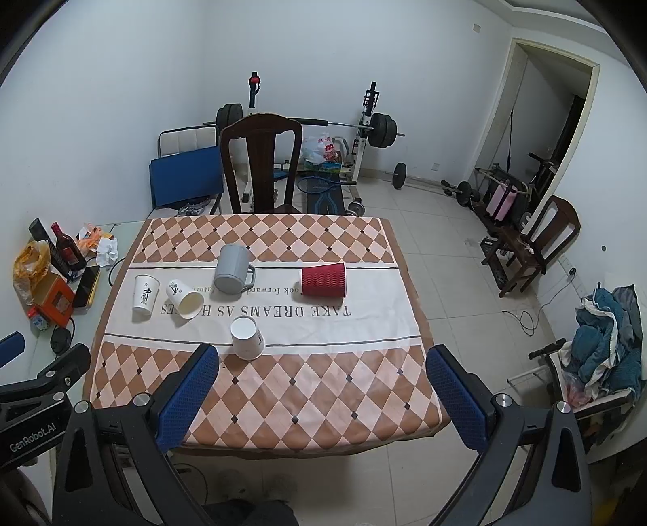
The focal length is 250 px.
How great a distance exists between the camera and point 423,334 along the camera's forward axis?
606mm

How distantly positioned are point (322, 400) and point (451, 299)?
1527 millimetres

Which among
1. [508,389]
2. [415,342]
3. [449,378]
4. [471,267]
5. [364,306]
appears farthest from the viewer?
[471,267]

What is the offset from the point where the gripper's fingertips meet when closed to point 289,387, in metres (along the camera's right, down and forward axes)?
(-0.068, 0.203, 0.357)

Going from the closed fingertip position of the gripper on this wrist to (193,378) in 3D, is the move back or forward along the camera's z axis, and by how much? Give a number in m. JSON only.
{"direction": "back", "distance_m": 0.040}

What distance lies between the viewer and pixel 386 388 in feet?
1.66

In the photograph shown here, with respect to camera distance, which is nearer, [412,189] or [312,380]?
[312,380]

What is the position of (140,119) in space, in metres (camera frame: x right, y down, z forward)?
(-1.000, -0.854, 0.901)

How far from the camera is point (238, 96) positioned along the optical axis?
1.81 m

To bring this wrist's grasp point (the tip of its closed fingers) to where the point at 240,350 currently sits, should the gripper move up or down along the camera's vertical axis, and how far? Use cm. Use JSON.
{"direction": "down", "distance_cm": 12.2}

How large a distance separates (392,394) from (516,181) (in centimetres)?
287.4

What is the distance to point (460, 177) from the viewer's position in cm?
275.0

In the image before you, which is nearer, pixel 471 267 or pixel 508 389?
pixel 508 389

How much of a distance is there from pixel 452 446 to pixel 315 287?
1214 mm

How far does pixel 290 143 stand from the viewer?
2308mm

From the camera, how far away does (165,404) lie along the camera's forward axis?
0.222ft

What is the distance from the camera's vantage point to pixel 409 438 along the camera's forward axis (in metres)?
0.48

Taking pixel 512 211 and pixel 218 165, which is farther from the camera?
pixel 512 211

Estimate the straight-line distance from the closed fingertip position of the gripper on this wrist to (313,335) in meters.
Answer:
0.46

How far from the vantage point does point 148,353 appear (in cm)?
47.2

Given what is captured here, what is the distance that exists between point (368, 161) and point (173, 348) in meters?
2.68

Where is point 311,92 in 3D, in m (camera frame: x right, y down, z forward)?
(-0.095, -1.709, 1.893)

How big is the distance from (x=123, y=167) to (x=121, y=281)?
0.75 meters

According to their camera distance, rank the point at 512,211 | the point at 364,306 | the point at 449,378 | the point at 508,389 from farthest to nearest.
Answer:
the point at 512,211
the point at 508,389
the point at 364,306
the point at 449,378

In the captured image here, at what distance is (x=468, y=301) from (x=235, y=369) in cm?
178.1

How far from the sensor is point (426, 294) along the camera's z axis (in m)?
1.66

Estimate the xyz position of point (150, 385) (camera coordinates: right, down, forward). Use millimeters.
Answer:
(-386, 252, 424)
